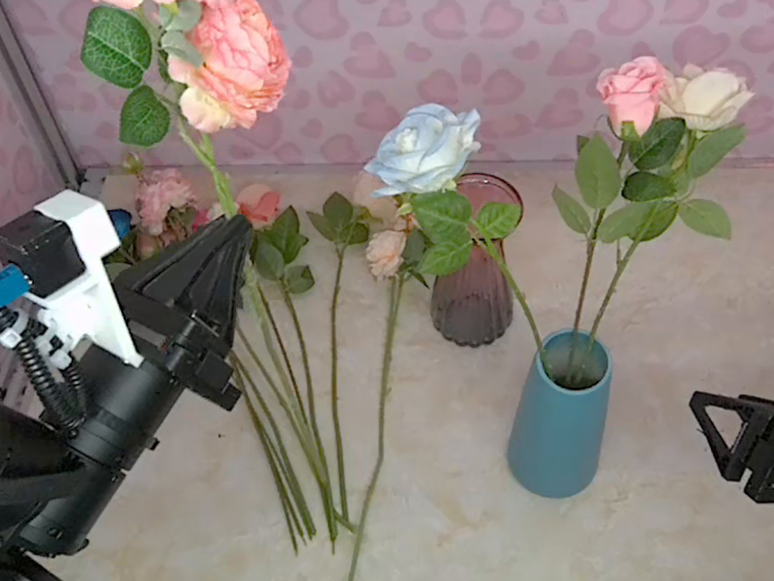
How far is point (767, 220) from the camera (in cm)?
118.3
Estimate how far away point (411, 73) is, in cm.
114.1
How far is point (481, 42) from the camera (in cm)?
111.0
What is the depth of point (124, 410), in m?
0.448
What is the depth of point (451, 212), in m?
0.643
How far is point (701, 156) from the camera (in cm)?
69.4
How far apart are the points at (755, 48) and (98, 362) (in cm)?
95.7
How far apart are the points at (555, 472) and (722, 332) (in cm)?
30.3
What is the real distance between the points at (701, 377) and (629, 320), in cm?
11.0
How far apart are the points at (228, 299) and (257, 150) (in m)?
0.784
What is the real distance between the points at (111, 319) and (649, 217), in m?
0.468
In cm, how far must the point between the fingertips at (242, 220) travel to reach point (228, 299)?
4.8
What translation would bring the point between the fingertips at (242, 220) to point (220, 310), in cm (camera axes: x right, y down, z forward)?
-1.1, 5.4, -0.9
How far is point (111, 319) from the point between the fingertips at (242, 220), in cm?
10.9
